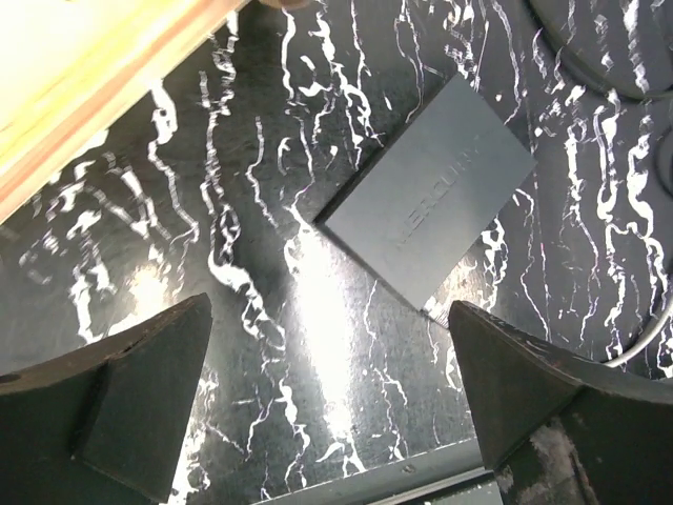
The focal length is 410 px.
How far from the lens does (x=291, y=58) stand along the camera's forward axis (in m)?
0.304

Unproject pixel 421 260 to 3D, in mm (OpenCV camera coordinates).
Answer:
(62, 3, 308)

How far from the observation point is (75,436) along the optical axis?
70 mm

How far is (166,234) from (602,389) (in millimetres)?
275

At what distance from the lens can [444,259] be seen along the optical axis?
31.3 centimetres

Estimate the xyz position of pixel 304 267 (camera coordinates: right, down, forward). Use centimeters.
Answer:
(-2.5, 0.9, 31.2)

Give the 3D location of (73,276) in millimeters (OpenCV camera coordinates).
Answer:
(-177, 13, 272)

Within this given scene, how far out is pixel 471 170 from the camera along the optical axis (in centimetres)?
31.6

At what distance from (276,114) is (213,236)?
0.101 metres

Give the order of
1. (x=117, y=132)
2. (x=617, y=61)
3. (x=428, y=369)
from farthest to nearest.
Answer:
(x=617, y=61)
(x=428, y=369)
(x=117, y=132)

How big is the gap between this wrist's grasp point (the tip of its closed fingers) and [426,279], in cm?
17.5

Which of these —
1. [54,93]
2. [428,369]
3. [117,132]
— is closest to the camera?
[54,93]

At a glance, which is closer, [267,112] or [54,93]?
[54,93]

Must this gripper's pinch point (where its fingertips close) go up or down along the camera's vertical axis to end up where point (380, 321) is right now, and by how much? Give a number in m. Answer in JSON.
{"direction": "down", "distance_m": 0.033}

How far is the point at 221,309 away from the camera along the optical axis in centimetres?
29.7

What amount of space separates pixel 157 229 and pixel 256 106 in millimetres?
113

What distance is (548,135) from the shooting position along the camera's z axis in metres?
0.363

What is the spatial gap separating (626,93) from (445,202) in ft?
0.767

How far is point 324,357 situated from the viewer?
0.318m

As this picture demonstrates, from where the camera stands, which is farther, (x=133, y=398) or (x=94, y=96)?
(x=94, y=96)

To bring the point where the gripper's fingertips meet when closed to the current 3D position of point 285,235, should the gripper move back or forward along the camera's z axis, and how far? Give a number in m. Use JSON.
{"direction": "forward", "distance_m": 0.158}

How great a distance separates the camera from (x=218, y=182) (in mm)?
294

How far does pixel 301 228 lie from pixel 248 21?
15.5cm

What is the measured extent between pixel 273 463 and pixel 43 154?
260 mm

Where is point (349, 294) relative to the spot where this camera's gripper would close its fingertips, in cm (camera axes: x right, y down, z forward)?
(1.1, 1.0, 17.2)

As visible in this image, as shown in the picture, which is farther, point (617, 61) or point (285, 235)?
point (617, 61)

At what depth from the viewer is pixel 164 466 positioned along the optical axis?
10.8 centimetres
